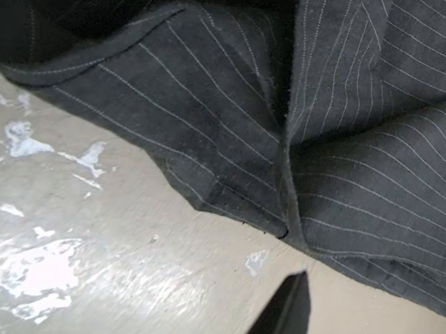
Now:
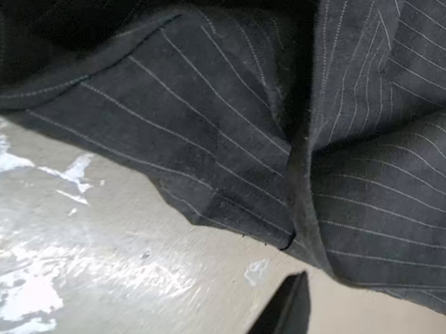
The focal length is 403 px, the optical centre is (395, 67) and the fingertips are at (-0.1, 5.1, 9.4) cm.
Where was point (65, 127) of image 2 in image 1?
[84, 103]
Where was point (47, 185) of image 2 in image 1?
[65, 169]
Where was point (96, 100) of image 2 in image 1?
[110, 80]
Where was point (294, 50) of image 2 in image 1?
[287, 45]
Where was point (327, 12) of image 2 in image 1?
[307, 3]
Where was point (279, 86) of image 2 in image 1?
[271, 77]
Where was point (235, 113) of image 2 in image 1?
[235, 106]
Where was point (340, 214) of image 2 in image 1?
[334, 201]
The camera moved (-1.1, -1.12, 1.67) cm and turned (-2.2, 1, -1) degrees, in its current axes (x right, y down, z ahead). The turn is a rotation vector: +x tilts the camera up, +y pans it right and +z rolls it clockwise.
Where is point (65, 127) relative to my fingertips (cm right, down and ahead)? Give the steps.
In image 1: (84, 103)
Lens distortion: small
With the camera's turn undone = (84, 103) rotated by (2.2, -1, 1) degrees = (73, 82)
Parallax in y = 82 - 127 = -45 px
Pixels from centre = 82 - 67 = 15 px
Depth = (focal length × move down - pixels from centre × move ahead) / parallax = (403 × (-1.12) - 15 × 1.67) / (-45) = (-451.36 - 25.05) / (-45) = -476.41 / (-45) = 10.6 cm
Right of the camera = (x - centre x) × depth / focal length = (65 - 395) × 10.6 / 403 = -8.7 cm
Down from the camera = (y - centre y) × depth / focal length = (127 - 67) × 10.6 / 403 = 1.6 cm
From the fingertips = (right, down, depth) - fingertips = (-8.7, 1.6, 10.6) - (-0.1, 5.1, 9.4) = (-8.6, -3.5, 1.2) cm
Between the fingers? no
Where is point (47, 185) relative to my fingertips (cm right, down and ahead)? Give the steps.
In image 1: (65, 169)
Lens distortion: small
With the camera's turn undone = (65, 169) rotated by (2.2, -1, 1) degrees = (54, 148)
Parallax in y = 148 - 185 = -37 px
Pixels from centre = 148 - 67 = 81 px
Depth = (focal length × move down - pixels from centre × move ahead) / parallax = (403 × (-1.12) - 81 × 1.67) / (-37) = (-451.36 - 135.27) / (-37) = -586.63 / (-37) = 15.9 cm
Right of the camera ≈ -13.7 cm
Down from the camera ≈ 4.4 cm
From the fingertips = (right, down, depth) - fingertips = (-13.7, 4.4, 15.9) - (-0.1, 5.1, 9.4) = (-13.6, -0.7, 6.5) cm
Between the fingers? no
